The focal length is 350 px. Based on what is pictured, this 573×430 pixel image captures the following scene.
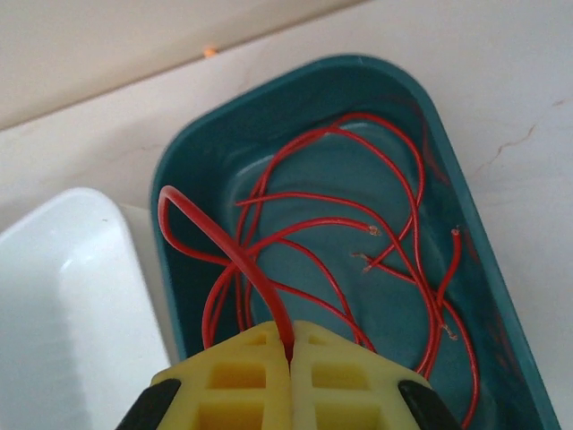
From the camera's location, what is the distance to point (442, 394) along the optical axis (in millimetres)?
201

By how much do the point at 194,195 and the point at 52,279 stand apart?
0.178 meters

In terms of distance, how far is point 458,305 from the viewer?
0.649 ft

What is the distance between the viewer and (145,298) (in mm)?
205

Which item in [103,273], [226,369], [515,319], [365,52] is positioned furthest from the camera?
[103,273]

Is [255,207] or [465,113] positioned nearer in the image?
[465,113]

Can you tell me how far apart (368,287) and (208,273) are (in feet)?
0.338

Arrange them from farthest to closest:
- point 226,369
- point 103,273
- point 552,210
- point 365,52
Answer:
point 103,273 → point 365,52 → point 552,210 → point 226,369

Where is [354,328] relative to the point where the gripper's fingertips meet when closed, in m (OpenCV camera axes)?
(0.042, 0.036, 0.123)

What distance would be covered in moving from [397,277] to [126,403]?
0.782 feet

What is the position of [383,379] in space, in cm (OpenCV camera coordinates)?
(1.8, 3.0, 6.4)

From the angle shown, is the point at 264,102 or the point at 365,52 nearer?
the point at 264,102

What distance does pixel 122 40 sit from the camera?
0.270 meters

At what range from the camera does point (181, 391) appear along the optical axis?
0.061 meters

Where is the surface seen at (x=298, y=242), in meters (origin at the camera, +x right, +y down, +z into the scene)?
(0.009, 0.018, 0.239)

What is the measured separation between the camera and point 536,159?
0.195 m

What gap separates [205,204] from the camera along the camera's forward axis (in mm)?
243

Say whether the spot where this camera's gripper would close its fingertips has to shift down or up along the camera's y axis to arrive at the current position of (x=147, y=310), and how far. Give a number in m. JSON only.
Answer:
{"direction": "down", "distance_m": 0.022}

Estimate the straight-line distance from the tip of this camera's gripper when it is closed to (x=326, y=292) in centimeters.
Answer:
13.9

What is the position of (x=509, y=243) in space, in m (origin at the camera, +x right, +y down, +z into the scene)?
(0.127, 0.016, 0.197)

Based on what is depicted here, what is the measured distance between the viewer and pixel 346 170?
229 millimetres

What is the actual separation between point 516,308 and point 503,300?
0.069 metres

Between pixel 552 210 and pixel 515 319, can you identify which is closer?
pixel 515 319

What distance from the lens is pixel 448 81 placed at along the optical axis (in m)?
0.216

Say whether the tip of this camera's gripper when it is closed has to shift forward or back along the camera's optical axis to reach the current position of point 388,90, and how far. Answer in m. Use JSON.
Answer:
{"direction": "forward", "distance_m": 0.082}

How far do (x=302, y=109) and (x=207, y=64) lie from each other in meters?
0.122

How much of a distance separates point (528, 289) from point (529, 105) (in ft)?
0.342
